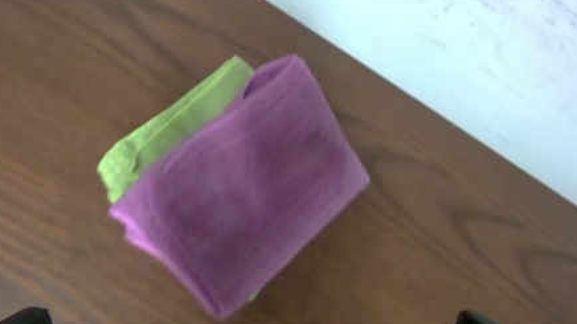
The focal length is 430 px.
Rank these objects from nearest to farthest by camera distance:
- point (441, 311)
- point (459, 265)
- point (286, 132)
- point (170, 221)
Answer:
1. point (170, 221)
2. point (286, 132)
3. point (441, 311)
4. point (459, 265)

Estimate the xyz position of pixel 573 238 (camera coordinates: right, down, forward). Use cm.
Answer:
(32.7, 8.9, 52.1)

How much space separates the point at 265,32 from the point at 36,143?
0.241 meters

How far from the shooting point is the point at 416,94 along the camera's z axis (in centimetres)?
50.0

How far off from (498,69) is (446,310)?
0.245 m

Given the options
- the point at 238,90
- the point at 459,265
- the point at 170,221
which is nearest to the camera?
the point at 170,221

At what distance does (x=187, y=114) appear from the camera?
0.310 metres

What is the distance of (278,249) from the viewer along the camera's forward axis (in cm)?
29.1

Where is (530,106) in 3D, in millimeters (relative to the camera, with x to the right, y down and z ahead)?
(251, -58, 476)

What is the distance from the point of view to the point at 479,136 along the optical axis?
523 mm

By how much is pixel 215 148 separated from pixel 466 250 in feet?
0.997

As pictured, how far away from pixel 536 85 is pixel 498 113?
49 millimetres

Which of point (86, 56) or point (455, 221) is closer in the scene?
point (86, 56)

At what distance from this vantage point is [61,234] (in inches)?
11.73

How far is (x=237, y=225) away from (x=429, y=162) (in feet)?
0.881

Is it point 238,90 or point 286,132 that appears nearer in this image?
point 286,132

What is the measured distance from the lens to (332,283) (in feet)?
1.235

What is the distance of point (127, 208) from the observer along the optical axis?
0.246 m

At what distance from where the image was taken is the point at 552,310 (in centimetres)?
47.1

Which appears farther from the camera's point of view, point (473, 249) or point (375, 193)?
point (473, 249)

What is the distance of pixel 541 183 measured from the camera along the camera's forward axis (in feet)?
1.749

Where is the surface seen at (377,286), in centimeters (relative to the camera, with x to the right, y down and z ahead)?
(8.0, 11.3, 39.4)

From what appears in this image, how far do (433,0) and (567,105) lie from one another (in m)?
0.176
